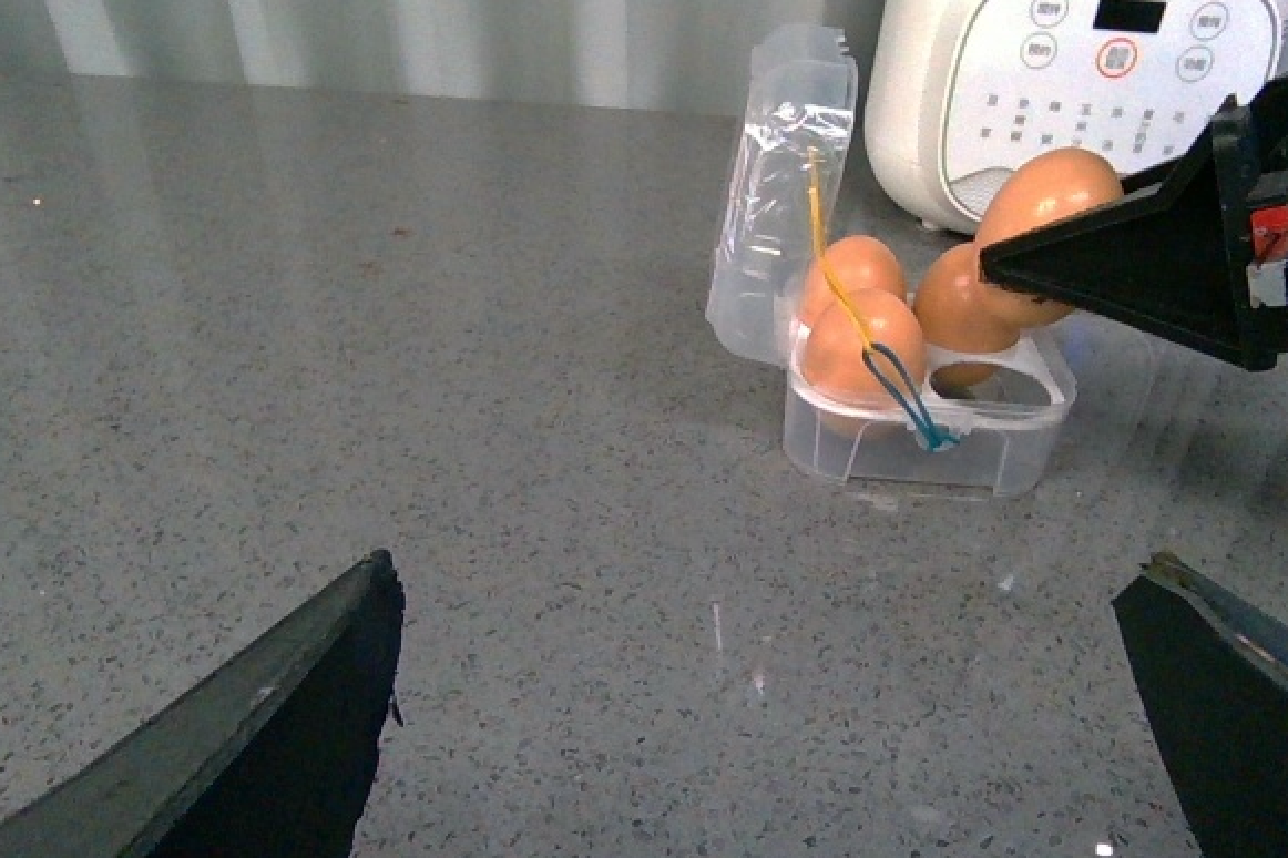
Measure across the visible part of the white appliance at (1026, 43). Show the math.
Physical span: about 19.7 cm
Edge pixels: (878, 43), (1280, 43)
Span in the image = 1280 - 878 = 402 px
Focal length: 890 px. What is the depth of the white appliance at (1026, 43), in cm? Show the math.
Depth = focal length * physical span / span in the image = 890 * 19.7 / 402 = 43.6 cm
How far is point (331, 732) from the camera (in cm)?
8.3
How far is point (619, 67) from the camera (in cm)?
72.3
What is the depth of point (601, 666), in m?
0.24
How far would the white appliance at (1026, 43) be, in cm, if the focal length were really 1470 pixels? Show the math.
Depth = focal length * physical span / span in the image = 1470 * 19.7 / 402 = 72.0 cm
